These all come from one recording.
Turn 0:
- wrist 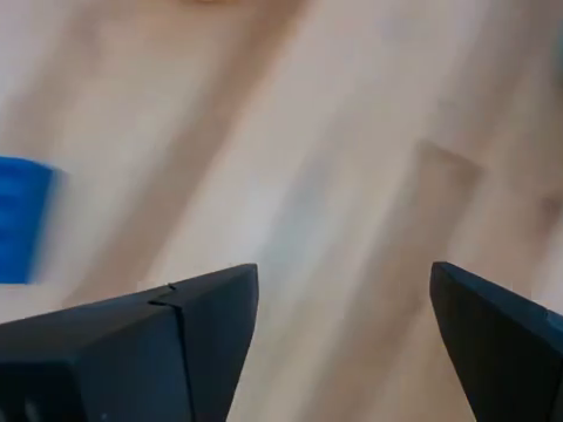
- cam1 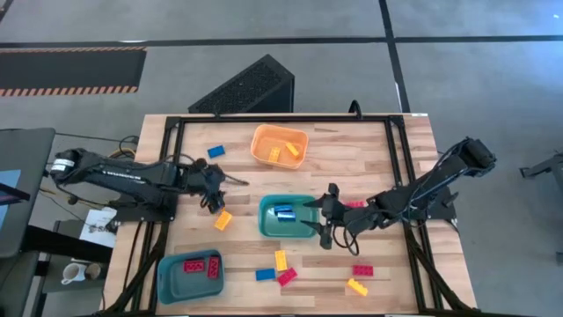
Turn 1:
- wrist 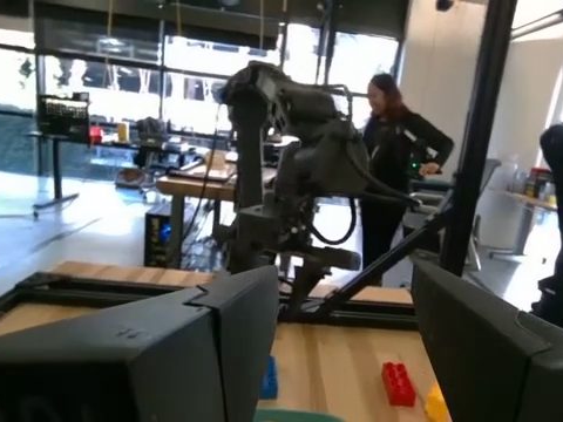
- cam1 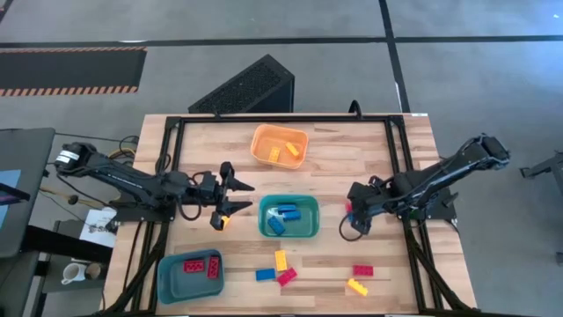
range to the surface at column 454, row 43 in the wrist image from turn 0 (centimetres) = 21
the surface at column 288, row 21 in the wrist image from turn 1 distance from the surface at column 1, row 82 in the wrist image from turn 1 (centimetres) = 306
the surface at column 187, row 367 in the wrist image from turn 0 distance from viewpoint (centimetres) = 6
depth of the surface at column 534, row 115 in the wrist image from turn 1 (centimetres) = 360
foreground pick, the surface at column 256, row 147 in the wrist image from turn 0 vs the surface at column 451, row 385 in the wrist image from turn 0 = surface at column 451, row 385 in the wrist image from turn 0
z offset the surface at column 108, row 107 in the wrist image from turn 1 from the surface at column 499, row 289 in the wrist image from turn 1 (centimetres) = 110
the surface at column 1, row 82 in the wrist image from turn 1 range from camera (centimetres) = 415
